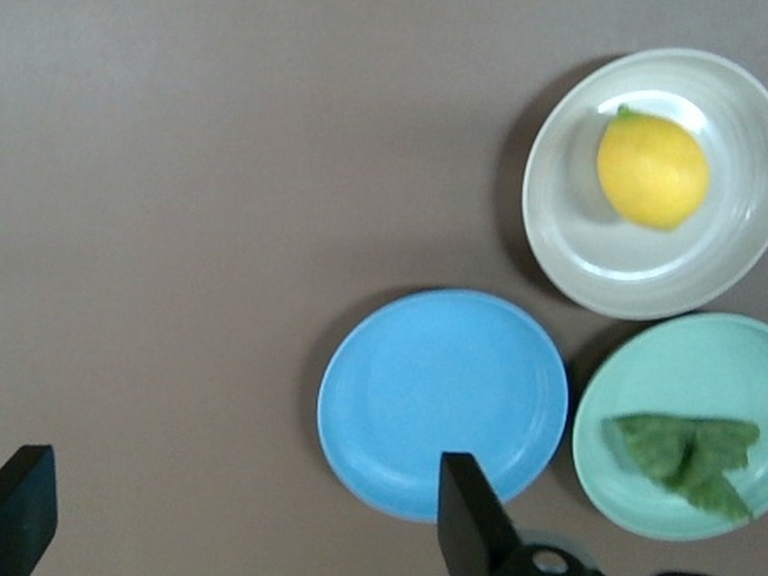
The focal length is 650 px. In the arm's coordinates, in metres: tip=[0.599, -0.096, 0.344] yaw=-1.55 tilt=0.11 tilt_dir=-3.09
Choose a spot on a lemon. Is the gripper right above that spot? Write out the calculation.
Lemon: pixel (652, 168)
Spot straight below the gripper: (274, 230)
Error right in the image: about 0.253 m
Error up in the image: about 0.050 m
Image right, in the arm's axes = (cos(yaw), sin(yaw)) = (cos(-1.55), sin(-1.55)) = (0.021, -1.000)
Image up, in the arm's axes = (-sin(yaw), cos(yaw)) = (1.000, 0.021)
Move = error right * image right + error up * image up = 0.253 * (0.021, -1.000) + 0.050 * (1.000, 0.021) = (0.055, -0.252) m
New position = tip + move = (0.599, -0.096) + (0.055, -0.252) = (0.654, -0.348) m
Length of the move = sqrt(0.055^2 + (-0.252)^2) = 0.258 m
Lined up (within 0.02 m)? 0.258 >= 0.02, so no
